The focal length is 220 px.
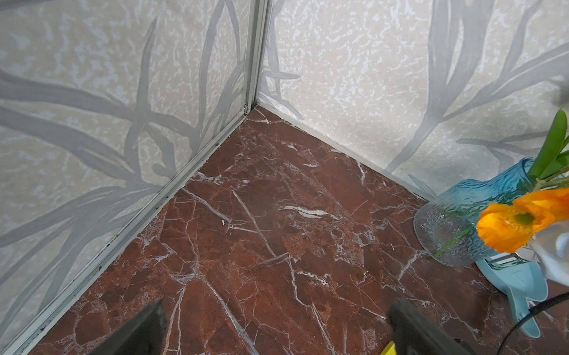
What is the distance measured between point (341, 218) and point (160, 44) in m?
0.396

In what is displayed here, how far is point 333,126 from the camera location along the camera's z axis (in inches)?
22.13

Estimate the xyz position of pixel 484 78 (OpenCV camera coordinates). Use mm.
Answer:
(328, -152, 384)

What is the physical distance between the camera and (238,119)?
0.574 meters

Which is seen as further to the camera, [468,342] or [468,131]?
[468,131]

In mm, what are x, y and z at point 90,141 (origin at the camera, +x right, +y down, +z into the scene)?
(-235, -40, 265)

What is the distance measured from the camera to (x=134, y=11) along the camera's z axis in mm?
247

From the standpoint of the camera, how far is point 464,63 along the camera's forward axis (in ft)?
1.258

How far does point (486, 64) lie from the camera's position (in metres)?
0.372

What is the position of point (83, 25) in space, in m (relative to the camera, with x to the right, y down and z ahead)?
(-0.190, -0.134, 0.210)

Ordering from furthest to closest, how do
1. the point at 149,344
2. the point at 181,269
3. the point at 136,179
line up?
the point at 136,179
the point at 181,269
the point at 149,344

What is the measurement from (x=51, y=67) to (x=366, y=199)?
19.79 inches

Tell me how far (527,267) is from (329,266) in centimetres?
43.9

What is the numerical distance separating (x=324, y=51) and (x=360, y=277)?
1.342 ft

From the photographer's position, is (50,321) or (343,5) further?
(343,5)

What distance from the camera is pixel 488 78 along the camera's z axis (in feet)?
1.255

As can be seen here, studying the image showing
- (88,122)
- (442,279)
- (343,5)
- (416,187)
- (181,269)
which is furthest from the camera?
(416,187)

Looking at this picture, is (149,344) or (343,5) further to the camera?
(343,5)

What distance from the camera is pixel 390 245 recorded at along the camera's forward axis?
0.439 m

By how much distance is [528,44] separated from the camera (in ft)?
1.115

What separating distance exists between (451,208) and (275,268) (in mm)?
327

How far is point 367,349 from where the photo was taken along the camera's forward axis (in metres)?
0.333

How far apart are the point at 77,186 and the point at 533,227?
49.9 cm
